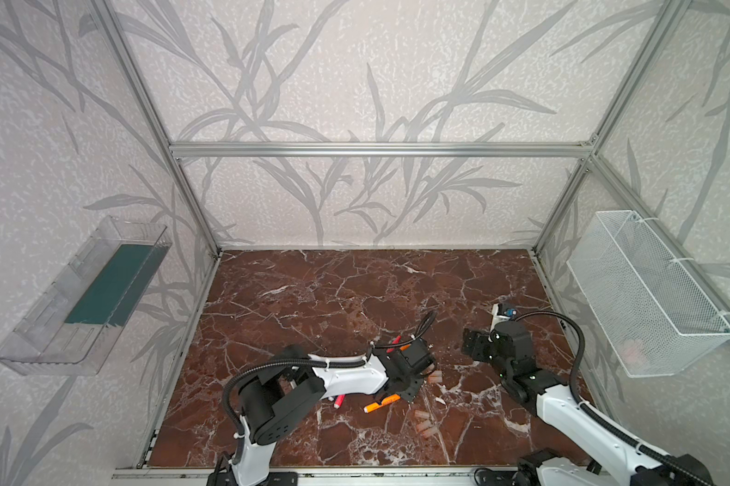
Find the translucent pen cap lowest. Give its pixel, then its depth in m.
(425, 426), 0.839 m
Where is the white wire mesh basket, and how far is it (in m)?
(648, 325), 0.785 m
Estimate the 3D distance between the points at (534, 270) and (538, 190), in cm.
27.2
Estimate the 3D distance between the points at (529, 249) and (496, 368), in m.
0.709
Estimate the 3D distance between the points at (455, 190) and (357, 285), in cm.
44.5
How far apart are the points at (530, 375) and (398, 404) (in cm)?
36.1
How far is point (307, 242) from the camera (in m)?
1.267
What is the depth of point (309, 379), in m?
0.488
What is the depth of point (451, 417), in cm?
86.0
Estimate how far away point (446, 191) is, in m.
1.108
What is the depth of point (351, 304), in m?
1.086
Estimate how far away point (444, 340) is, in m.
1.001
